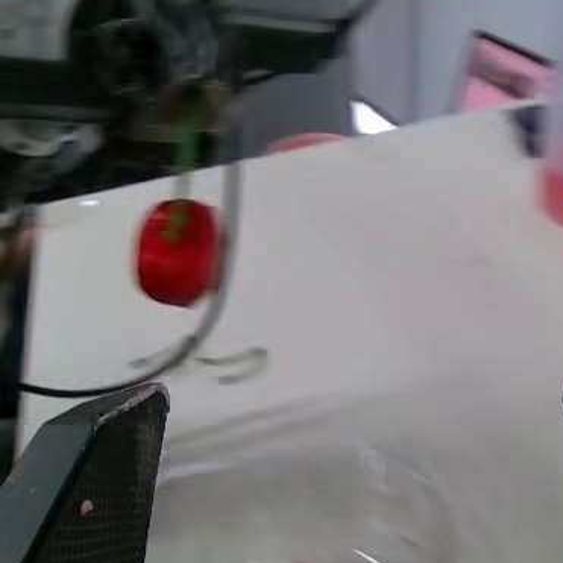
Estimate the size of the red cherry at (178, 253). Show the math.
Real span ≈ 2.9 cm
Edge pixels: (175, 304), (183, 201)
Apparent span = √((183 − 175)² + (304 − 201)²) = 103 px
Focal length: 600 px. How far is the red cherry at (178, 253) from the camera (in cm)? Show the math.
Distance = focal length × real span / apparent span = 600 × 2.9 / 103 = 16.9 cm
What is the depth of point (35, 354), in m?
0.484
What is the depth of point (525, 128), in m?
0.686
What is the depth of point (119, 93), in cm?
16.9
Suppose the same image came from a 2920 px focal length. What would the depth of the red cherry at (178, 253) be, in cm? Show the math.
Distance = focal length × real span / apparent span = 2920 × 2.9 / 103 = 82.2 cm
